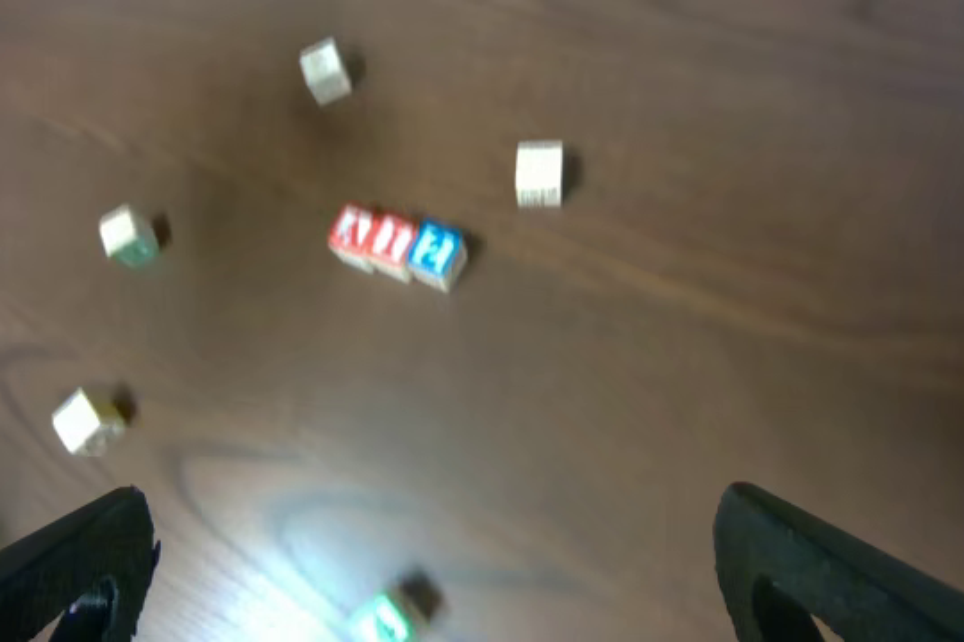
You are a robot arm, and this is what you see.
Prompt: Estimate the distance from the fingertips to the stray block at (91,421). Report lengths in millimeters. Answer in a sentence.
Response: Right now, the stray block at (91,421) is 399 mm from the gripper tips.

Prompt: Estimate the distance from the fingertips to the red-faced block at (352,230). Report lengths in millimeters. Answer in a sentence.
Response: Right now, the red-faced block at (352,230) is 331 mm from the gripper tips.

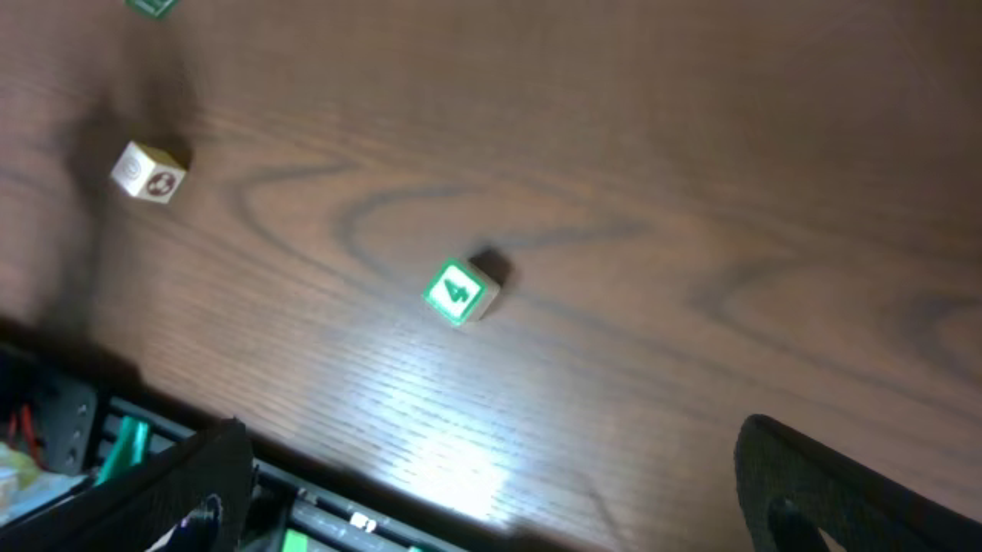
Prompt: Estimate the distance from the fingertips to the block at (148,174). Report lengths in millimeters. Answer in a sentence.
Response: Right now, the block at (148,174) is 371 mm from the gripper tips.

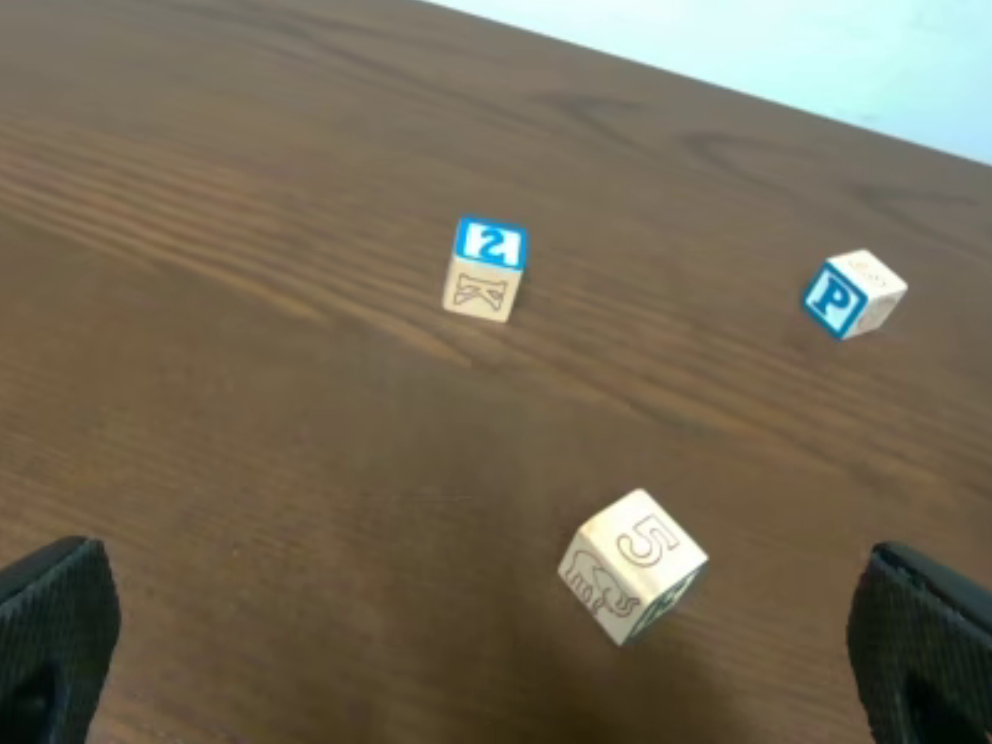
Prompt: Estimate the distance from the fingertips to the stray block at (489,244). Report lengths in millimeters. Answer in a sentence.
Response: Right now, the stray block at (489,244) is 246 mm from the gripper tips.

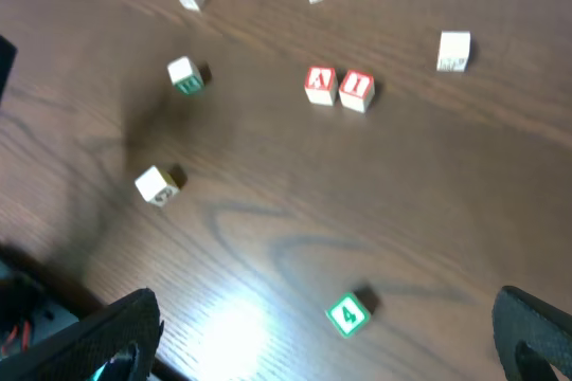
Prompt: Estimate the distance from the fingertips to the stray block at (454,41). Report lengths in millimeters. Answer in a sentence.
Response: Right now, the stray block at (454,41) is 368 mm from the gripper tips.

